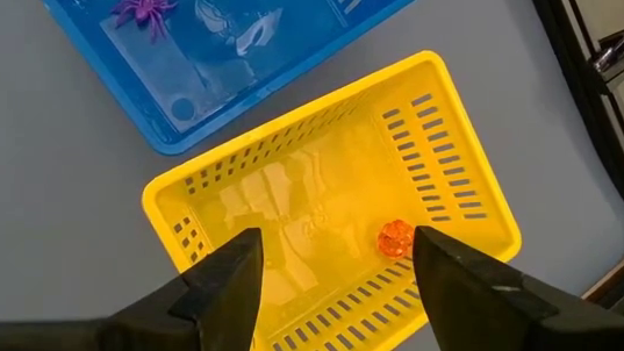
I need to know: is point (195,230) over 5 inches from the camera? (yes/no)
Yes.
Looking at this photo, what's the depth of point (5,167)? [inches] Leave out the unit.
6.8
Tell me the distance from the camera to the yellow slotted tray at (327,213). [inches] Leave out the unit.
8.7
